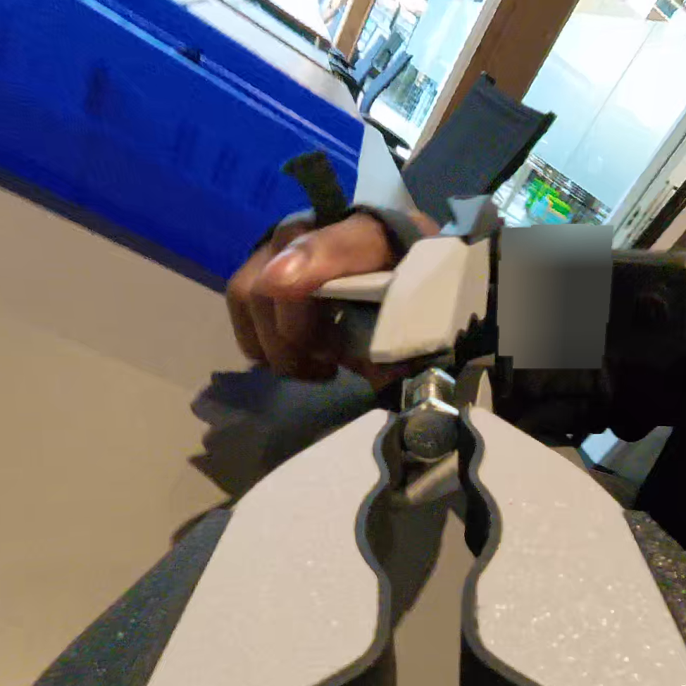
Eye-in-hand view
How far into the scene is the surface at x=149, y=160, counting from the camera (cm)? Number only.

37.3

I wonder if the surface at x=74, y=646 is further away from the camera than the surface at x=414, y=106.

No.

distance camera the surface at x=96, y=0
Measure in cm. Number only.

52.9

